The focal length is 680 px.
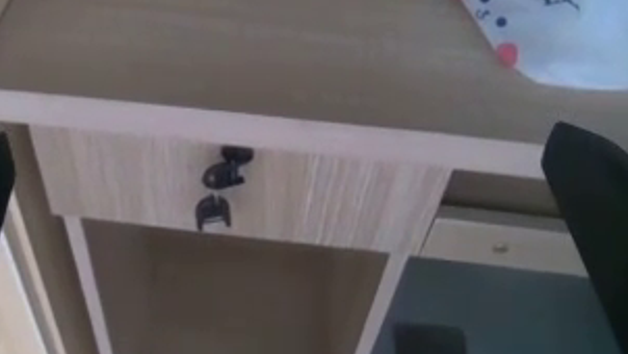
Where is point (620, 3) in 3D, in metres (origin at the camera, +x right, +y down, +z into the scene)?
(0.172, -0.099, 0.422)

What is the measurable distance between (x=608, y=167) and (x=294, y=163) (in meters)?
0.337

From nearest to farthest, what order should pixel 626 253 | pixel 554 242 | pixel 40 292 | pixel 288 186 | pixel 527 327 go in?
1. pixel 626 253
2. pixel 288 186
3. pixel 554 242
4. pixel 40 292
5. pixel 527 327

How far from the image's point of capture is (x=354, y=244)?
0.518 meters

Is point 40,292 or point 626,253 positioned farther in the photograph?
point 40,292

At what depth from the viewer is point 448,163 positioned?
1.401 ft

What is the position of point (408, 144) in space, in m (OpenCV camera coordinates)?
(0.054, -0.018, 0.419)

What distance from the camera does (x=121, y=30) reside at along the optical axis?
44.0 centimetres

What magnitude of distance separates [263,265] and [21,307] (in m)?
0.433

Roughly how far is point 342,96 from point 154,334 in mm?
567

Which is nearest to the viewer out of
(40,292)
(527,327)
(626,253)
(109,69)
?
(626,253)

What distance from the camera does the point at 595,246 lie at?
4.74 inches

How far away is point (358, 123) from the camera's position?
1.351 ft

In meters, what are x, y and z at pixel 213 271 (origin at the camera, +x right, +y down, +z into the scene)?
(-0.142, 0.134, 0.946)

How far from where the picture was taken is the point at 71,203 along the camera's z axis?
487 millimetres

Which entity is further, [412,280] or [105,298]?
[412,280]

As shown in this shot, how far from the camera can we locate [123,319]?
0.718m

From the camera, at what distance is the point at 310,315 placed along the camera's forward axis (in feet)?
3.060

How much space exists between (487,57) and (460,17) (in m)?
0.041

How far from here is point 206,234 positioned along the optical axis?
0.978 m

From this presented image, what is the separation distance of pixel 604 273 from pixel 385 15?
388mm

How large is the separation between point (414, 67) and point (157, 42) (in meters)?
0.166

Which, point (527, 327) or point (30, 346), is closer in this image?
point (30, 346)
